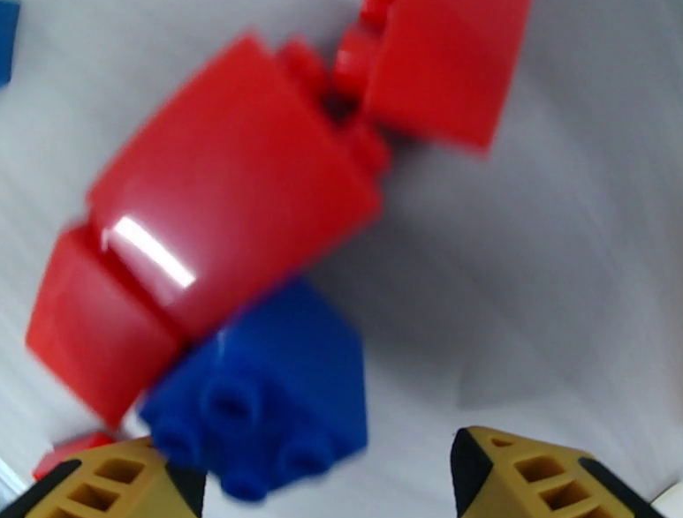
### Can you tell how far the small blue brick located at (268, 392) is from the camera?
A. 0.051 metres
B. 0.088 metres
A.

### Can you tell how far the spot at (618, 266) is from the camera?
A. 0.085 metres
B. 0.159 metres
A.

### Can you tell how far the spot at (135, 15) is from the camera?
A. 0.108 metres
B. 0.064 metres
B.

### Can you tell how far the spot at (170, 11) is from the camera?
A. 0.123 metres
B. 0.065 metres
B.

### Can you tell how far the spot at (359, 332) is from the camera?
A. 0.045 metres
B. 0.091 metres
B.

